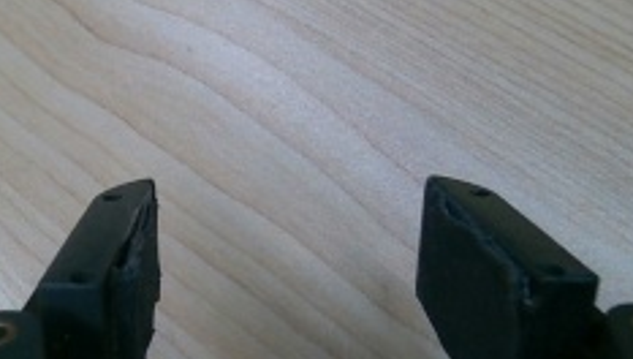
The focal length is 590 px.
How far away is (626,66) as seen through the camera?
0.145m

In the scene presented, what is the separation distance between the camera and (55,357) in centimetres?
6.5

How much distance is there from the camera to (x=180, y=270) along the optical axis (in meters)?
0.127

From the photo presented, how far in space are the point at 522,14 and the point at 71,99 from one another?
113 millimetres

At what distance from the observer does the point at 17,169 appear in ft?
0.444

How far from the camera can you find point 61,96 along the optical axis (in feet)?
0.468

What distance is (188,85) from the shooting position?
144 millimetres

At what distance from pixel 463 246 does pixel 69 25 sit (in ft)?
0.391

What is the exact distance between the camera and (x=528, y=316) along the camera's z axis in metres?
0.071

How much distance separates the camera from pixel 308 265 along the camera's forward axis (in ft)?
0.417

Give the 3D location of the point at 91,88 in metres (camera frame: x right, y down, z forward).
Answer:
(-0.057, -0.023, 0.144)

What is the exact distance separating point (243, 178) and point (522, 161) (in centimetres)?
6.2

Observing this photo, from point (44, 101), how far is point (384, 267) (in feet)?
0.303

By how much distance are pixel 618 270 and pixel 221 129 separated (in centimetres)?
8.9

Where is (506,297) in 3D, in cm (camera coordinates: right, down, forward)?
(2.2, 1.4, 7.4)

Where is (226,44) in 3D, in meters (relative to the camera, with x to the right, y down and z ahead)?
(-0.023, -0.034, 0.148)

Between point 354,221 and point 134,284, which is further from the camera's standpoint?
point 354,221

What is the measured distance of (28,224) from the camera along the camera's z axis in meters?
0.130

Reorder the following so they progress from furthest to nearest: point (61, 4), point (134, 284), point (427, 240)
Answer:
point (61, 4)
point (427, 240)
point (134, 284)

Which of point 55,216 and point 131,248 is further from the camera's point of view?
point 55,216

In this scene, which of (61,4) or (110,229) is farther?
(61,4)

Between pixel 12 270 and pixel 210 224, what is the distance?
0.152 feet

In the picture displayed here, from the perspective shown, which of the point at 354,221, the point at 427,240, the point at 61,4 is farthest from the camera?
the point at 61,4
